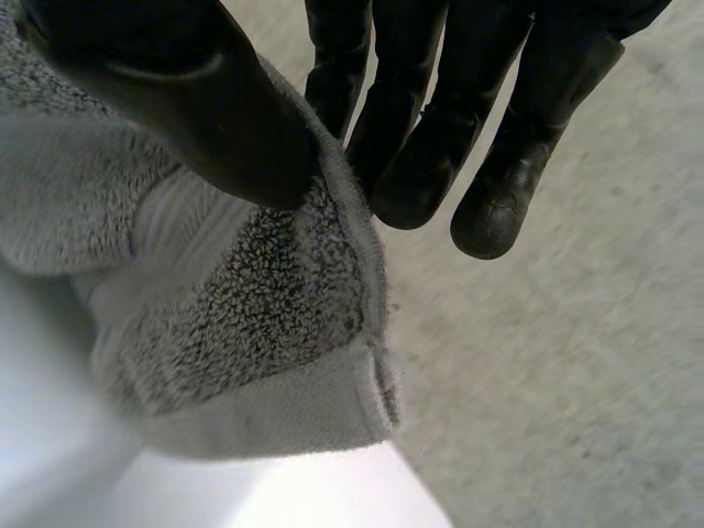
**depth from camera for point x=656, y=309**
The depth is 20.8 inches.

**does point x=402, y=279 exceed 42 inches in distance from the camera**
No.

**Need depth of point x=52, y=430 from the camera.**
That's 12.6 inches.

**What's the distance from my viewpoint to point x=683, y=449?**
Roughly 20.9 inches.

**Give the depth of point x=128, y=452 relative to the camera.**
Depth: 13.9 inches.

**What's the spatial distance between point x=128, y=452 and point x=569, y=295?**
Looks like 20.6 inches.

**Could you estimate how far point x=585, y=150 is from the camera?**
I'd estimate 21.3 inches.

